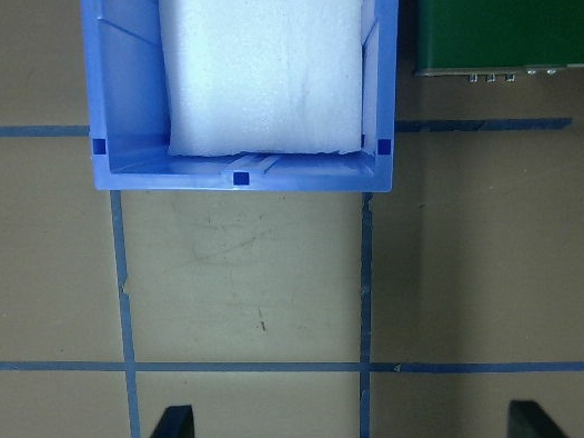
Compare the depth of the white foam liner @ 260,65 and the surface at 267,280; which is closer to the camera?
Should be the white foam liner @ 260,65.
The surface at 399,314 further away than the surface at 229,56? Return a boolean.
True
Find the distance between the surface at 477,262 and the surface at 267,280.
Roughly 20.5 centimetres in a straight line.
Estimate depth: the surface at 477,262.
Maybe 48.9 centimetres.
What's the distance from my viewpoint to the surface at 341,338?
The camera is 51.1 centimetres from the surface at 341,338.
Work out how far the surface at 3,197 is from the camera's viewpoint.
Its depth is about 50.4 centimetres.
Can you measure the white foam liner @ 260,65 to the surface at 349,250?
That's roughly 18.8 centimetres.
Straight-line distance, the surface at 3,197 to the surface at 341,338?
Somewhere around 35.5 centimetres.
